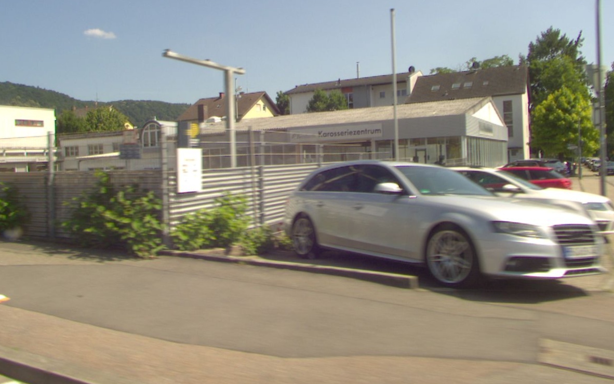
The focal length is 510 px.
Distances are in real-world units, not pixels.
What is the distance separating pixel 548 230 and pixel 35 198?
7.42 metres

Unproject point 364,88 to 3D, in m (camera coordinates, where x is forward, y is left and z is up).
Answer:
(69.31, -7.82, 13.54)

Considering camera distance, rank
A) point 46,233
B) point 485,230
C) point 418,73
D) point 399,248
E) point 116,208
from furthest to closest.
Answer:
1. point 418,73
2. point 46,233
3. point 116,208
4. point 399,248
5. point 485,230

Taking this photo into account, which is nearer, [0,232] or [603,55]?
[0,232]

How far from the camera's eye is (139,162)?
22.8 feet

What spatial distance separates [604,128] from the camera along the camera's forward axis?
38.7ft

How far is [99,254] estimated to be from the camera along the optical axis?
7.15 metres

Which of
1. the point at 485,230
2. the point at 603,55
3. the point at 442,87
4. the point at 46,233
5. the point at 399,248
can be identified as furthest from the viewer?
the point at 442,87

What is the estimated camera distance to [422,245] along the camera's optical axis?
576cm

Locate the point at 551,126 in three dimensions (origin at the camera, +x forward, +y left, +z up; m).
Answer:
(55.85, -25.85, 6.74)

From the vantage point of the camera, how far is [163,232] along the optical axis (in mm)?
6792

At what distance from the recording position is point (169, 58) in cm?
736

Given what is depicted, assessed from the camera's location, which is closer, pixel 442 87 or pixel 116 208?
pixel 116 208

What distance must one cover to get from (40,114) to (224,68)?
71.7 metres

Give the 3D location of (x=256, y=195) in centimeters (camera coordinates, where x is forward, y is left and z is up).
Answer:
(874, 87, -5)

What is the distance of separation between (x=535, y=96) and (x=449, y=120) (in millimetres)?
56959

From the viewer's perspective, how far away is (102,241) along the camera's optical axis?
708 cm

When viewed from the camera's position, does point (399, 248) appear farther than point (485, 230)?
Yes

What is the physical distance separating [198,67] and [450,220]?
466 centimetres

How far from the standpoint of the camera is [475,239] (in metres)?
5.19

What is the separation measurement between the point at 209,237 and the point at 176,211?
0.74 metres

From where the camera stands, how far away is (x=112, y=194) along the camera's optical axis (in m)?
7.31

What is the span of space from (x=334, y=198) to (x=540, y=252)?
9.69 feet
